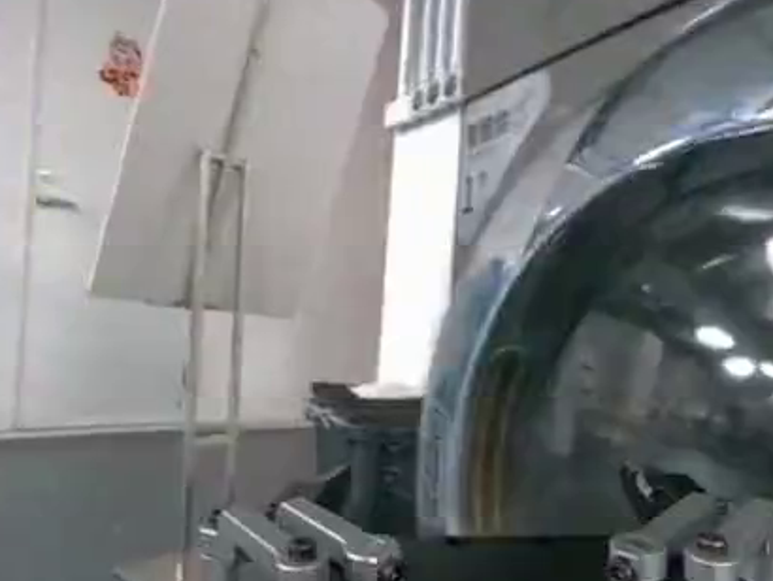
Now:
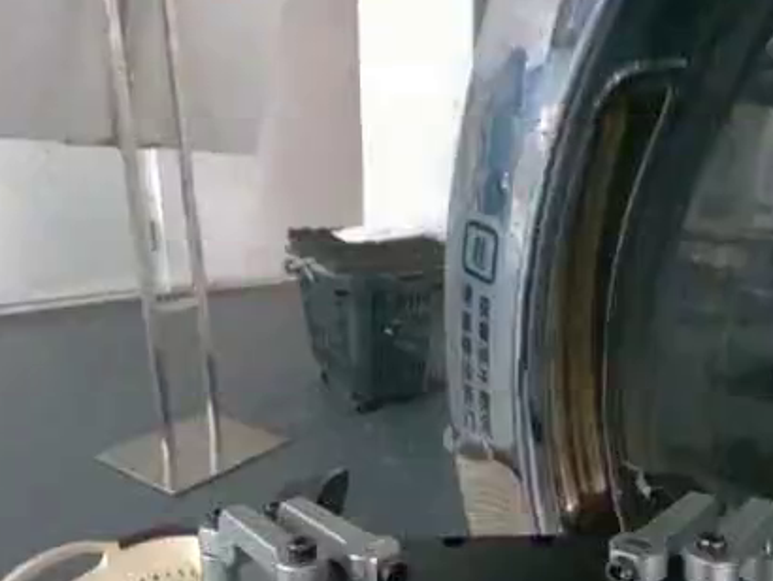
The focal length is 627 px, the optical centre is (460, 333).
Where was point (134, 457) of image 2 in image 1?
[149, 574]
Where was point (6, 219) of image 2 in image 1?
[61, 353]
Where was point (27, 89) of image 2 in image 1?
[129, 263]
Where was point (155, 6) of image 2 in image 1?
[235, 207]
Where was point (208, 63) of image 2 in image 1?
[267, 248]
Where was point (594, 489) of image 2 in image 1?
hidden
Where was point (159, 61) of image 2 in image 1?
[230, 246]
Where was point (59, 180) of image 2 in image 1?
[114, 321]
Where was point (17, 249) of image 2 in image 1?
[65, 380]
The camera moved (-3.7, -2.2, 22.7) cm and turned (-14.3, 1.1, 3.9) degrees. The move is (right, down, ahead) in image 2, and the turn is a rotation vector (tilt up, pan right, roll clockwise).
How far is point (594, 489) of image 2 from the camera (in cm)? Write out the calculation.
Same point in image 1: hidden, so can't triangulate
Depth ~ 28.5 cm
